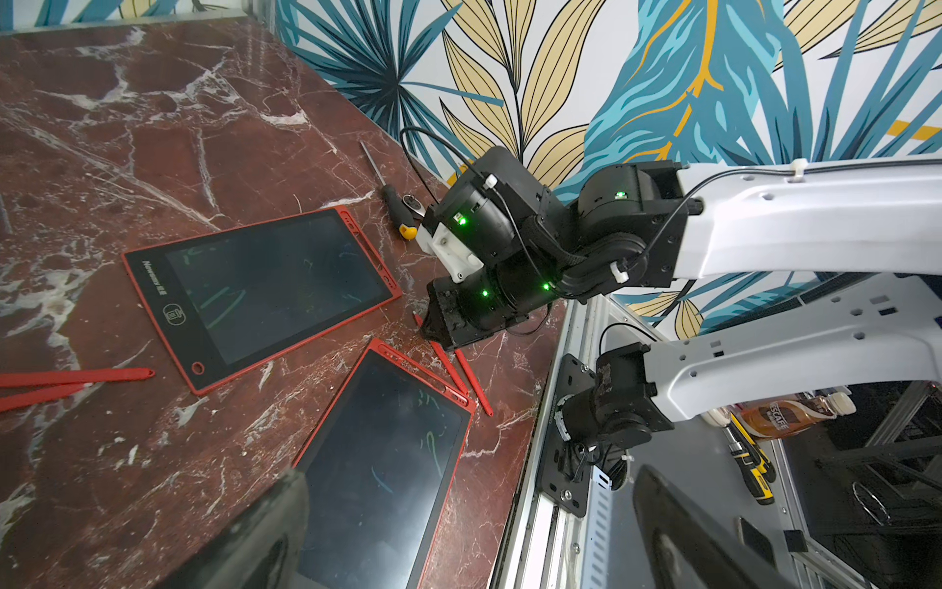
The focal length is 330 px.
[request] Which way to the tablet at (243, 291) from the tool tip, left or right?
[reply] left
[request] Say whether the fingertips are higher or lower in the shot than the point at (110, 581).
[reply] higher
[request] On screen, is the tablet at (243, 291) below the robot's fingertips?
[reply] no
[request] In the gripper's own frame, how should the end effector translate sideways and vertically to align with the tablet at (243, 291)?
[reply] left: 22.7 cm, then down: 6.0 cm
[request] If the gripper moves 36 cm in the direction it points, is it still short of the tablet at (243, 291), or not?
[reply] no
